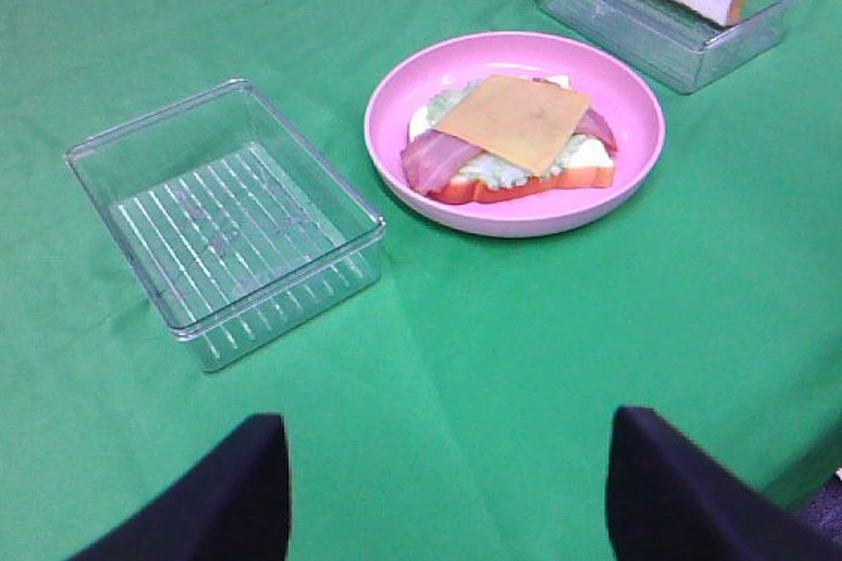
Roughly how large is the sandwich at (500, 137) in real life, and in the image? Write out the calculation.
Physical size ~ 14.5 cm
Endpoints: (403, 151), (606, 124)
Size in pixels = sqrt((606 - 403)**2 + (151 - 124)**2) = 205 px
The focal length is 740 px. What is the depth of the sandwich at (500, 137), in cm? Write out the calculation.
Distance = focal length * physical size / size in pixels = 740 * 14.5 / 205 = 52.3 cm
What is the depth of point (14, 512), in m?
0.378
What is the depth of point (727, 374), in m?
0.419
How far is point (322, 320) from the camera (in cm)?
45.1
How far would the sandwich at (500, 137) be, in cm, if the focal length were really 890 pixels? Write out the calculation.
Distance = focal length * physical size / size in pixels = 890 * 14.5 / 205 = 63.0 cm
